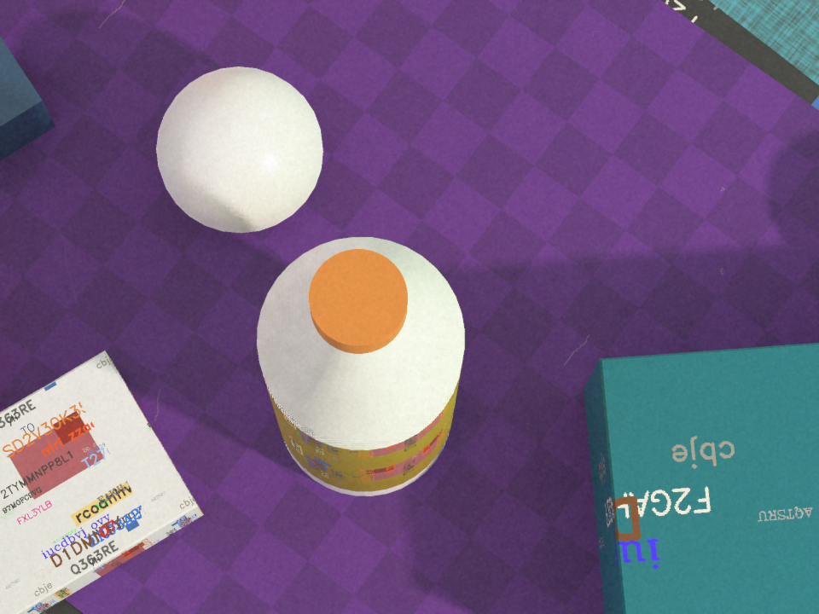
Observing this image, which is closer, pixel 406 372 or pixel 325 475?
pixel 406 372

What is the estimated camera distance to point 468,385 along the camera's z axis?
0.901 m

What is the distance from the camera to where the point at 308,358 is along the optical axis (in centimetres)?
72.2

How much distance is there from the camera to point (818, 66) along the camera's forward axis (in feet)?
5.310

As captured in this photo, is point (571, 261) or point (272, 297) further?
point (571, 261)

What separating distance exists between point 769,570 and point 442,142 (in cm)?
22.4

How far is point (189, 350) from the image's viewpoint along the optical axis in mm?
903

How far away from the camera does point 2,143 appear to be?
901 millimetres

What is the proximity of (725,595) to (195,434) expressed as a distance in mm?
219

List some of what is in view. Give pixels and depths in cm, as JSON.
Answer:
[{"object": "bottle", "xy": [362, 363], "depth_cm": 71.3}]

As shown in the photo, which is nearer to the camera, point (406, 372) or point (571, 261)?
point (406, 372)

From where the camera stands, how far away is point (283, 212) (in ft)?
2.874

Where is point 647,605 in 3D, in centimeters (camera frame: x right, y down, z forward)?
(8.5, 10.7, 81.5)

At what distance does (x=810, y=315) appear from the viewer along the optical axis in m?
0.908

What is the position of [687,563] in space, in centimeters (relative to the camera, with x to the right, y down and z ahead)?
(10.0, 9.2, 81.8)

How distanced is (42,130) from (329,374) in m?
0.248

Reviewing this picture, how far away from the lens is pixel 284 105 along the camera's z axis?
86.5cm

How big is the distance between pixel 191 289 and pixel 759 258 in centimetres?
22.7
